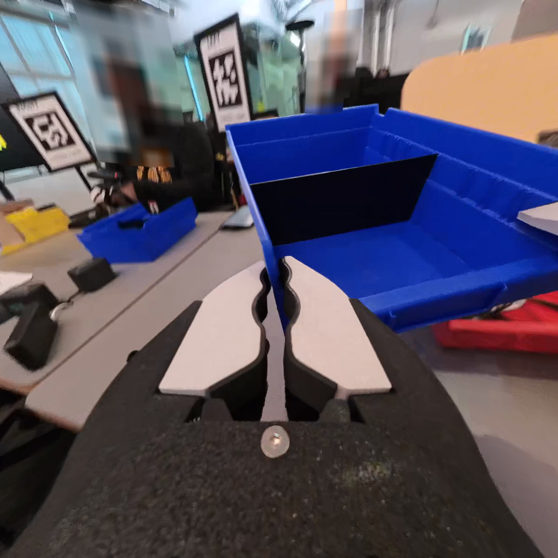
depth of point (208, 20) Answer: The camera is 412.2 centimetres from point (208, 20).
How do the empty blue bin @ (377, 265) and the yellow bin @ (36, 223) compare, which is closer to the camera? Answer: That would be the empty blue bin.
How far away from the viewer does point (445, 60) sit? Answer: 44.3 centimetres, roughly.
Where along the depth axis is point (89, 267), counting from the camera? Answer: Depth: 54.7 centimetres.
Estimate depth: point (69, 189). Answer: It's roughly 356.5 centimetres from the lens.
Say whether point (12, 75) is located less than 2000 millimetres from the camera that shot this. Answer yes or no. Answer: No
